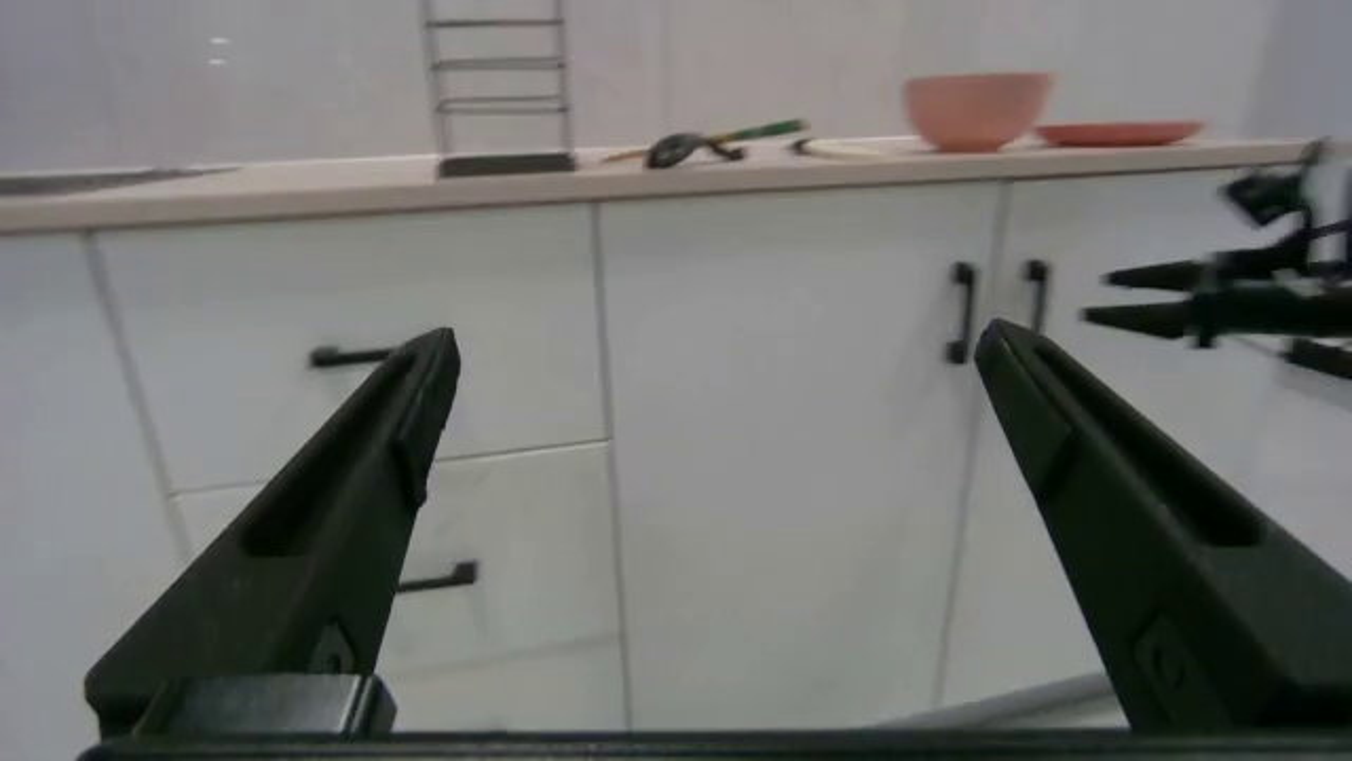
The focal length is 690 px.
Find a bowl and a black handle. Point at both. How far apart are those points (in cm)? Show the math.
Bowl: pixel (968, 108), depth ≈ 68.4 cm
Black handle: pixel (964, 273), depth ≈ 67.9 cm
Offset across the image ≈ 16.6 cm
Depth offset = 68.4 - 67.9 = 0.5 cm
Distance = √(offset across the image² + depth offset²) = √(16.6² + 0.5²) = 16.6 cm
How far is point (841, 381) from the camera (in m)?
0.702
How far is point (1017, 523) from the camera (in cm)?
82.9
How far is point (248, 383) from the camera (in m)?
0.574
